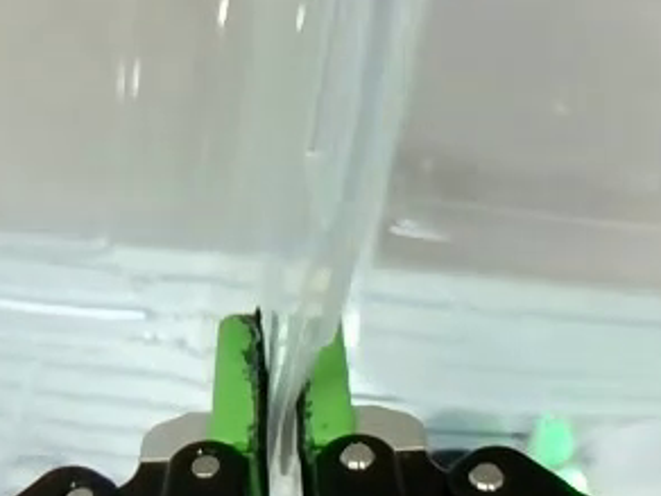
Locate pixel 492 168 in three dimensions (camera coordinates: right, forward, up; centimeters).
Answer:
(8.0, 39.7, 3.8)

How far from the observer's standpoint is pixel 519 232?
41.6 centimetres

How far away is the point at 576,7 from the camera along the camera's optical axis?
0.361 metres

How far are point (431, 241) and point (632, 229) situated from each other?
0.368 feet

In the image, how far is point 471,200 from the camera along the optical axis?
15.91 inches

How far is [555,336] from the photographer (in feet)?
1.476

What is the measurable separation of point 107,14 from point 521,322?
0.892 ft

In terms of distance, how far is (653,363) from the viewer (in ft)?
1.531

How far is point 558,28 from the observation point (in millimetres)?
365

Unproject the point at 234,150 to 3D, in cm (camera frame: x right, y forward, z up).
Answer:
(-4.1, 34.7, 4.1)

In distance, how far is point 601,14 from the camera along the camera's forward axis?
363mm

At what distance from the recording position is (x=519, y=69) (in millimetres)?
373

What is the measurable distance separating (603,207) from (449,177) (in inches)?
3.44

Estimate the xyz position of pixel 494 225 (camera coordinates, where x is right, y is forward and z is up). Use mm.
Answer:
(83, 412, 11)

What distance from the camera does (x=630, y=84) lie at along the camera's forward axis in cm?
38.2
